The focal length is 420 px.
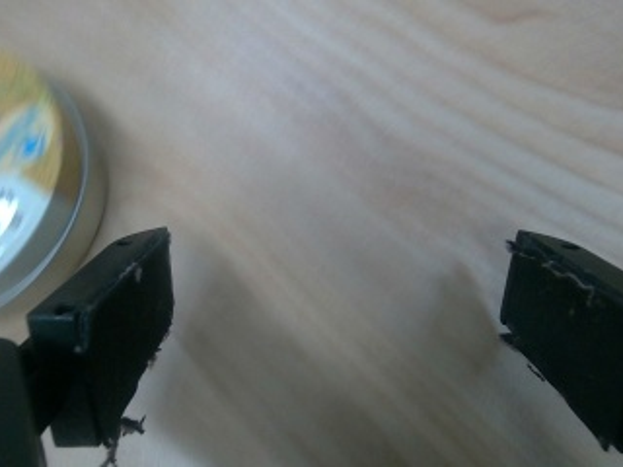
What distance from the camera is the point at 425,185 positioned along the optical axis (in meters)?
0.130

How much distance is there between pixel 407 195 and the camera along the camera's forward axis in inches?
5.10

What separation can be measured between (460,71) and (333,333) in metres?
0.094

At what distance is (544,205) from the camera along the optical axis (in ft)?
0.424

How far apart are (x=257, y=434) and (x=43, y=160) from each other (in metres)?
0.091

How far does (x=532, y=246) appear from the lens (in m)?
0.088

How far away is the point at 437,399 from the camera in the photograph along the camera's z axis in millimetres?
116

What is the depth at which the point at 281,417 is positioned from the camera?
0.115m

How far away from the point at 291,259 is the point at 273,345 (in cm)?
2.5

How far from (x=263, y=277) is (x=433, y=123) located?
7.2 centimetres

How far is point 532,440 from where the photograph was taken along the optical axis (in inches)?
4.49

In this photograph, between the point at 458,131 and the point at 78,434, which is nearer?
the point at 78,434

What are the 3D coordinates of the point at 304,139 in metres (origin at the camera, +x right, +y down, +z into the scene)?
(-0.002, -0.030, 0.134)

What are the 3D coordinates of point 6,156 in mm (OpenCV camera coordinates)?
(-78, -20, 104)

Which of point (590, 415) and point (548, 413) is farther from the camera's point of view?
point (548, 413)

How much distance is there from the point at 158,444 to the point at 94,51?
0.125 meters

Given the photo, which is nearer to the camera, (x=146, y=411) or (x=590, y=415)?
(x=590, y=415)

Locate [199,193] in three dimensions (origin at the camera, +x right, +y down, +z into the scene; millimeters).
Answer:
(-35, -12, 130)

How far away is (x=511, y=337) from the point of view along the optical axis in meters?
0.120

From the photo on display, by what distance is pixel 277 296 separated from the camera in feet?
0.403

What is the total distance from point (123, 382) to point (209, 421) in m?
0.049
